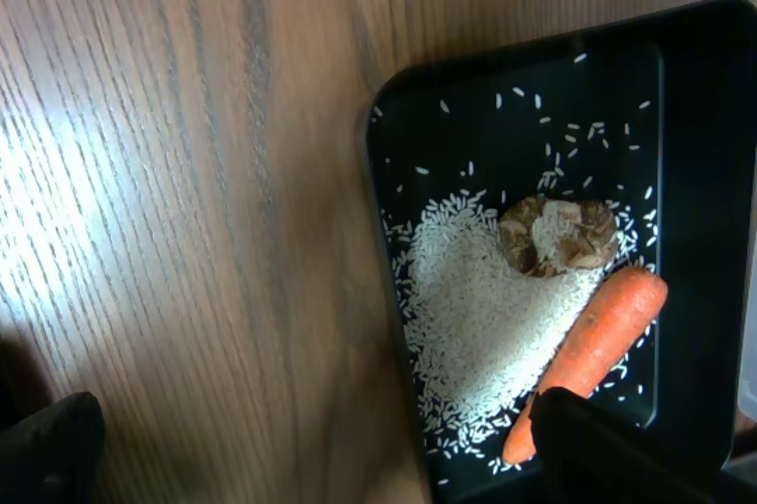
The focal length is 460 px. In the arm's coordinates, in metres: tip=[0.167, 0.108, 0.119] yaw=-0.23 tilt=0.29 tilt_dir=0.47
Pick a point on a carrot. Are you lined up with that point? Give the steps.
Carrot: at (625, 305)
Where the gripper would land: (255, 251)
Offset right in the image ≈ 0.190 m
Offset up in the image ≈ -0.031 m
Image right, in the arm's axes = (cos(yaw), sin(yaw)) = (cos(-0.23), sin(-0.23)) = (0.974, -0.228)
Image up, in the arm's axes = (-sin(yaw), cos(yaw)) = (0.228, 0.974)
Move = offset right * image right + offset up * image up = 0.190 * (0.974, -0.228) + (-0.031) * (0.228, 0.974) = (0.178, -0.074) m
Goal = tip + move = (0.167, 0.108) + (0.178, -0.074) = (0.345, 0.034) m
Distance to move = sqrt(0.178^2 + (-0.074)^2) = 0.193 m
Lined up (within 0.02 m)? 0.193 >= 0.02, so no
